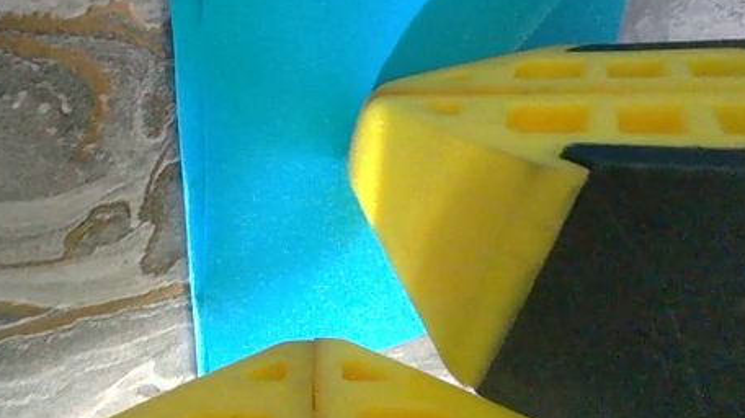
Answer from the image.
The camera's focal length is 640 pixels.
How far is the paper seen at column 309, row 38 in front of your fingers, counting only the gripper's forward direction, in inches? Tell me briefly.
1 in from the fingertips.

